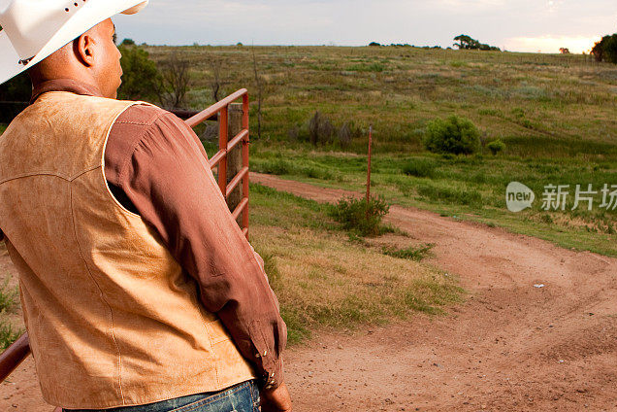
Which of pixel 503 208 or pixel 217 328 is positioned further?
pixel 503 208

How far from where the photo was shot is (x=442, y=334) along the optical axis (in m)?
6.02

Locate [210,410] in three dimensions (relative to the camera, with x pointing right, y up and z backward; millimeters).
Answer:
(-229, -475, -1566)

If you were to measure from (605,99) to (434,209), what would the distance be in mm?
28387

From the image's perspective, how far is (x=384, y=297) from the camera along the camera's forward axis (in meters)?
6.55

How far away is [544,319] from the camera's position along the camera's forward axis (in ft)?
21.6

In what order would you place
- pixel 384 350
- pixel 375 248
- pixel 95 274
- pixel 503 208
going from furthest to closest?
pixel 503 208, pixel 375 248, pixel 384 350, pixel 95 274

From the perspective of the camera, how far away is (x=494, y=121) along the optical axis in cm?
2903

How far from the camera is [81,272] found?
1.50 metres

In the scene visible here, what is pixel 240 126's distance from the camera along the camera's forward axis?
439 centimetres

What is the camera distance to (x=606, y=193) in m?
14.4

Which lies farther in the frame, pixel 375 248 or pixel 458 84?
pixel 458 84

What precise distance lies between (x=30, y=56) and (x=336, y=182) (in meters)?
13.8

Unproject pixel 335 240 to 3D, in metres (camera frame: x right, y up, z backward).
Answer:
(0.37, -0.48, -9.22)

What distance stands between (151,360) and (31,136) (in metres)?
0.57

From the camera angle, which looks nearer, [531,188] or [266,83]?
[531,188]

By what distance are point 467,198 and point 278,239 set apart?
6.30 metres

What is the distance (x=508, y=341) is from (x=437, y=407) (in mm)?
1710

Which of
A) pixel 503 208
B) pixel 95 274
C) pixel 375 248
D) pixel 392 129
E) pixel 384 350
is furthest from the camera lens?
pixel 392 129

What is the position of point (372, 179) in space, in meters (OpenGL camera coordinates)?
(1.49, 0.63, -15.58)

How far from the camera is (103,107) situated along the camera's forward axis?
4.90 ft

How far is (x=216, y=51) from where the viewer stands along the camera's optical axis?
3002 inches

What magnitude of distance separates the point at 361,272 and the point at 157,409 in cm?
582
